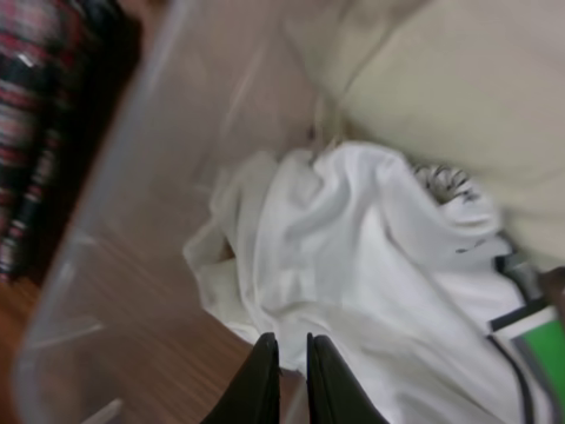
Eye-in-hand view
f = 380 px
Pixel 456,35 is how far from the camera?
158 millimetres
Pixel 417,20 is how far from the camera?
168 millimetres
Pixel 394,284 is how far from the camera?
171 millimetres
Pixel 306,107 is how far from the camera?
241 millimetres
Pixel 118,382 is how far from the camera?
293 millimetres
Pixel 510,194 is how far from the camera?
154 millimetres
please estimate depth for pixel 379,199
175 millimetres
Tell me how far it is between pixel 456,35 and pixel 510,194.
71 millimetres
